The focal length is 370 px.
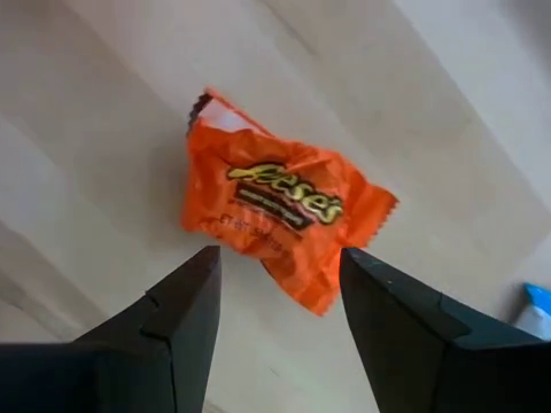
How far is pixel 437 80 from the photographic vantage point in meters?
0.149

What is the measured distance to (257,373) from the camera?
15.9 centimetres

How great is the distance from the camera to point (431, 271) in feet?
0.540

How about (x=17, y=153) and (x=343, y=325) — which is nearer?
(x=17, y=153)

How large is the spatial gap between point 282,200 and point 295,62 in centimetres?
5.2

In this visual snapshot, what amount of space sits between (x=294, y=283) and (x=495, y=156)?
10.1 centimetres

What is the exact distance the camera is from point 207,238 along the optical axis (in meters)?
0.144

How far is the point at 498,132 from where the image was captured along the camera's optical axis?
158mm

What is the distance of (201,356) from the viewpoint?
81mm

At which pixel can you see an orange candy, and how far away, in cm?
(280, 207), 13.1 cm

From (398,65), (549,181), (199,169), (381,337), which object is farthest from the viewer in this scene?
(549,181)

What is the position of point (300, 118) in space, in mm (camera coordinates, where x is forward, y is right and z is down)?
(142, 9, -33)

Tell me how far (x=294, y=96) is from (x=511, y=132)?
0.093 m

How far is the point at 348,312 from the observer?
99mm

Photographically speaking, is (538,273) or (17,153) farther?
(538,273)

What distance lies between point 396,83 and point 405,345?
10.8cm

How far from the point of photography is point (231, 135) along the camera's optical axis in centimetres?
12.2

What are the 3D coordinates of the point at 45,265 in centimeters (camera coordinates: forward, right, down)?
(13.5, -8.7, 2.2)
